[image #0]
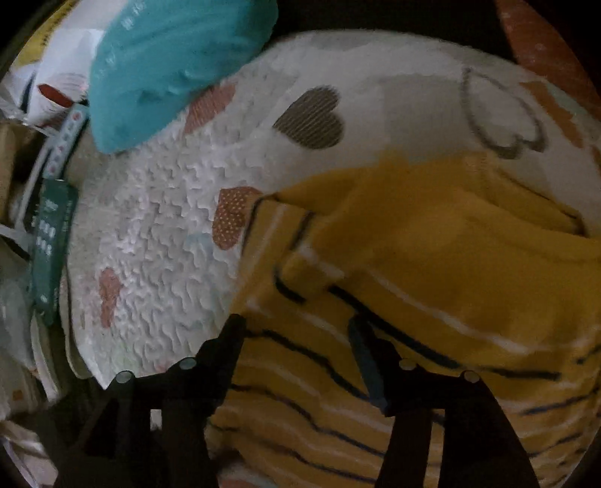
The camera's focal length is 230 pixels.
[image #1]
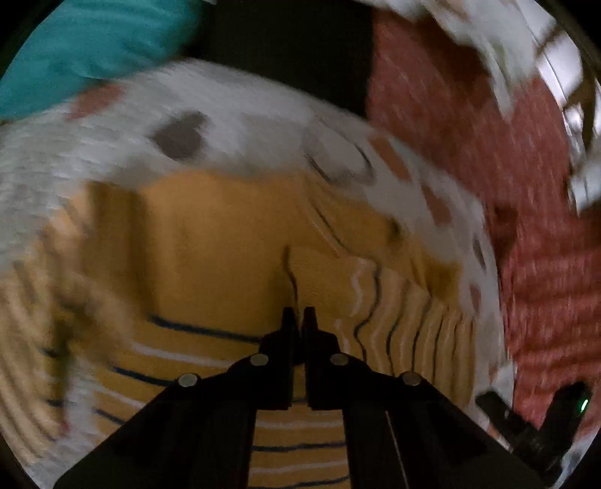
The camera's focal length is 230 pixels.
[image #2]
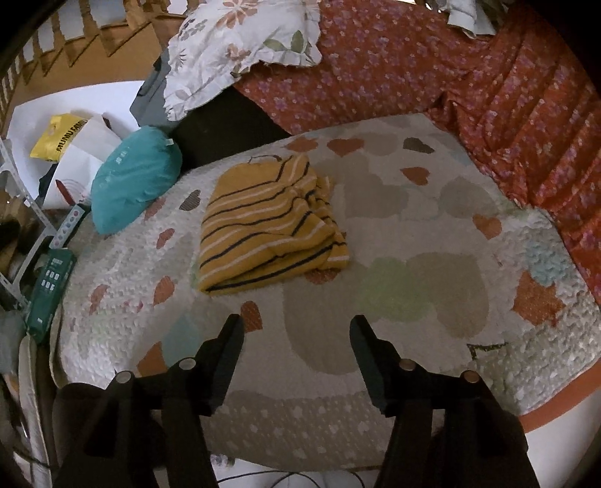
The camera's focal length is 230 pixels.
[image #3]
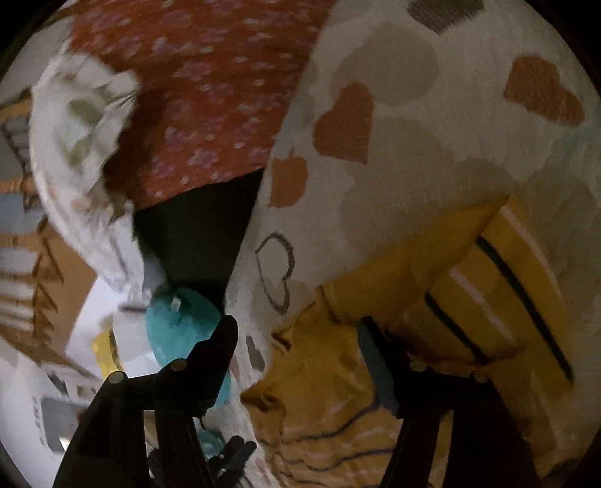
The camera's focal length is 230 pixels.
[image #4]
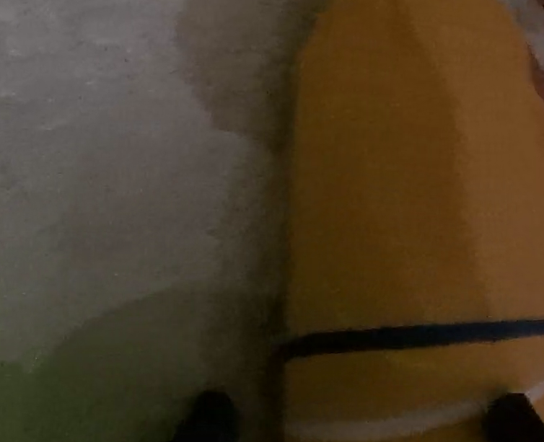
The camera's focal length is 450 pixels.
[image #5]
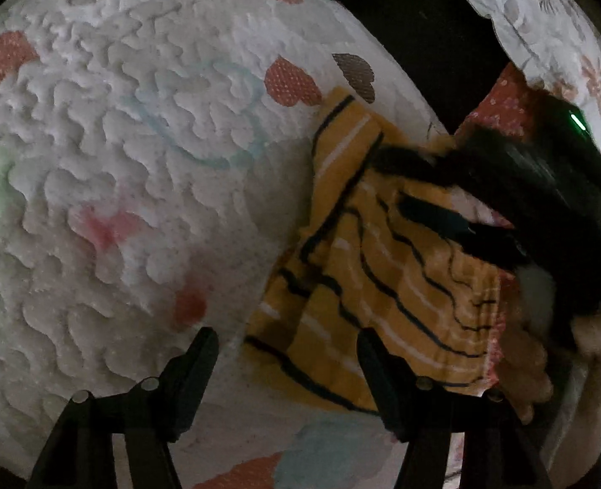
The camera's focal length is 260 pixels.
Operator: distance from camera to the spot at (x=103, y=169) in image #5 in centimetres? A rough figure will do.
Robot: It's roughly 9 cm from the lens.
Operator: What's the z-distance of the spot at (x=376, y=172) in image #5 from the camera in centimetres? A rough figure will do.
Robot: 18 cm from the camera.
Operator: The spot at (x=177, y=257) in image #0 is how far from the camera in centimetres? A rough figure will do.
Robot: I'd say 23 cm.
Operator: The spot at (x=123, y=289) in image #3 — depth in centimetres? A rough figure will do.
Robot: About 37 cm.
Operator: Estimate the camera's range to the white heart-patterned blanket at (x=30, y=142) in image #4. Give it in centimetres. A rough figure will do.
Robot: That's 11 cm.
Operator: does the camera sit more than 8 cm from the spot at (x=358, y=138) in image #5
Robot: yep
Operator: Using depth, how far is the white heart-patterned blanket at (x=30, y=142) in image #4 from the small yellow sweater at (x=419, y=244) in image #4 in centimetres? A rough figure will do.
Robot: I get 11 cm.
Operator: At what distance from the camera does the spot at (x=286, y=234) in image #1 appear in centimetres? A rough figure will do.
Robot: It's 18 cm away.
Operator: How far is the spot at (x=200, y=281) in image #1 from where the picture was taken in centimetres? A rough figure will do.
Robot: It's about 14 cm away.
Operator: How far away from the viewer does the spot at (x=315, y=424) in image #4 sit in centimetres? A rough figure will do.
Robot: I'd estimate 10 cm.
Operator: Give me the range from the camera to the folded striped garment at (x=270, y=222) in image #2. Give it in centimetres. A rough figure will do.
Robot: 33 cm, roughly.
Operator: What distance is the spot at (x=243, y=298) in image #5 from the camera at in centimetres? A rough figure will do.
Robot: 13 cm, roughly.
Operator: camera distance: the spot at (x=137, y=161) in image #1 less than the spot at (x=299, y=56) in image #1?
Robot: yep
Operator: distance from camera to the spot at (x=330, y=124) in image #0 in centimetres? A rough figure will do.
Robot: I'd estimate 19 cm.
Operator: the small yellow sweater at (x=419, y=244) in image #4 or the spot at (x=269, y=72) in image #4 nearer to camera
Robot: Looks like the small yellow sweater at (x=419, y=244) in image #4.
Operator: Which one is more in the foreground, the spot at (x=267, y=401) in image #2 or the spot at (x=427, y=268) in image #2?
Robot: Going with the spot at (x=267, y=401) in image #2.
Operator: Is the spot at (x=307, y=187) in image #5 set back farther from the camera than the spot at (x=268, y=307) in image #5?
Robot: yep
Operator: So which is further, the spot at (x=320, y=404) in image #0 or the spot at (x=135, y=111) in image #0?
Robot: I'd go with the spot at (x=135, y=111) in image #0.
